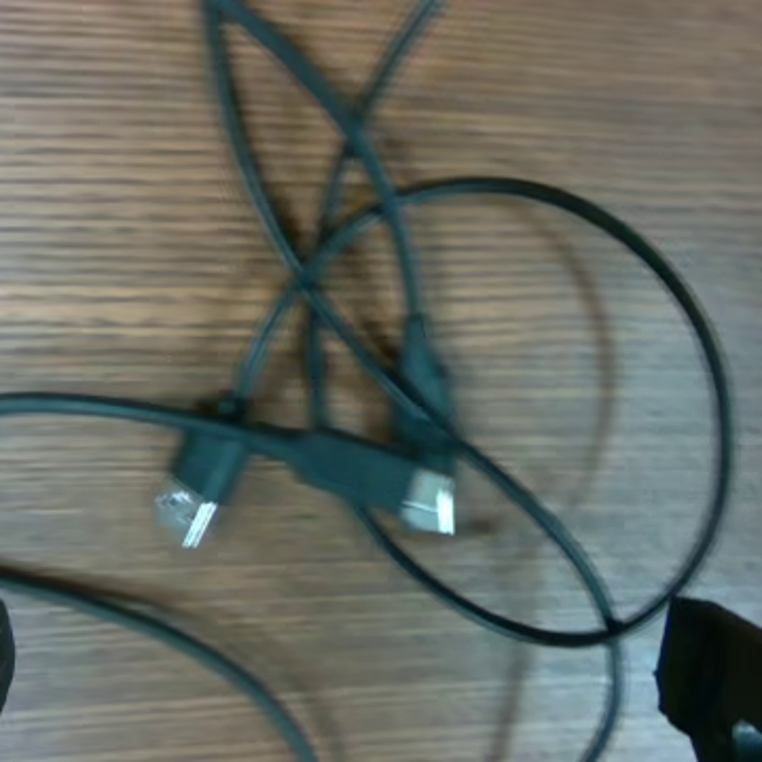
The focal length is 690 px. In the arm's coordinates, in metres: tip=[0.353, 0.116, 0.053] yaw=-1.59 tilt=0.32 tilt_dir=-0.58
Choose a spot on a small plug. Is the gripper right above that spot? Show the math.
Small plug: at (210, 458)
Going straight down, the gripper lands at: (297, 487)
Gap right in the image ≈ -0.019 m
Gap up in the image ≈ 0.010 m
Image right, in the arm's axes = (cos(yaw), sin(yaw)) = (cos(-1.59), sin(-1.59)) = (-0.019, -1.000)
Image up, in the arm's axes = (-sin(yaw), cos(yaw)) = (1.000, -0.019)
Move = gap right * image right + gap up * image up = -0.019 * (-0.019, -1.000) + 0.010 * (1.000, -0.019) = (0.010, 0.019) m
New position = tip + move = (0.353, 0.116) + (0.010, 0.019) = (0.363, 0.135) m
Length of the move = sqrt(0.010^2 + 0.019^2) = 0.021 m
Lined up (within 0.02 m)? 0.021 >= 0.02, so no
